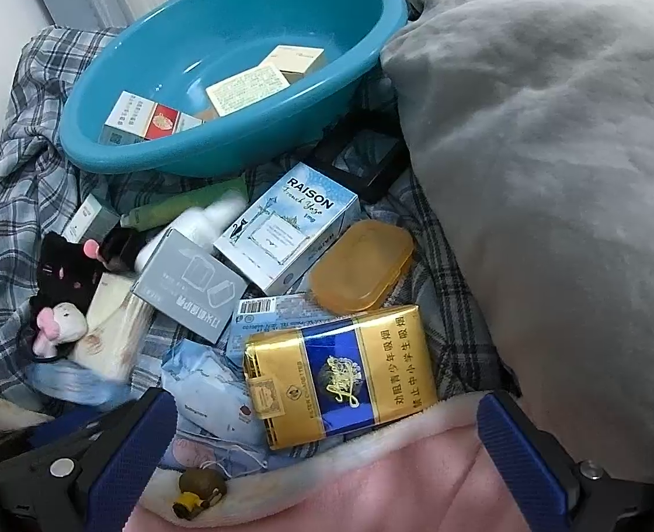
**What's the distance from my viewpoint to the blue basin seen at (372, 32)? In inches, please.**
9 in

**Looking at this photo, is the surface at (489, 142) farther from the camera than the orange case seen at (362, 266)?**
no

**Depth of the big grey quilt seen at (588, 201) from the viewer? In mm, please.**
76 mm

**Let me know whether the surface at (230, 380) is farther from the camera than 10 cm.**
yes

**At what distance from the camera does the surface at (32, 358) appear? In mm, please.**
203 mm

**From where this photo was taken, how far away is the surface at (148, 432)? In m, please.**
0.08 m

